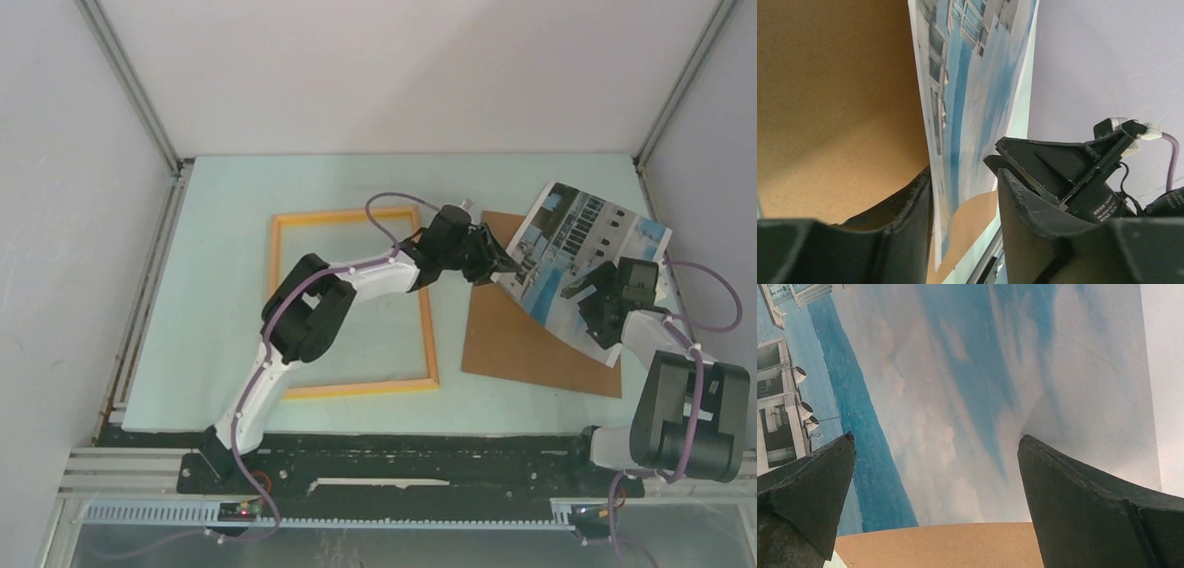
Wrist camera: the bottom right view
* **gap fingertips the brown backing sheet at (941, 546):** 4.1 in.
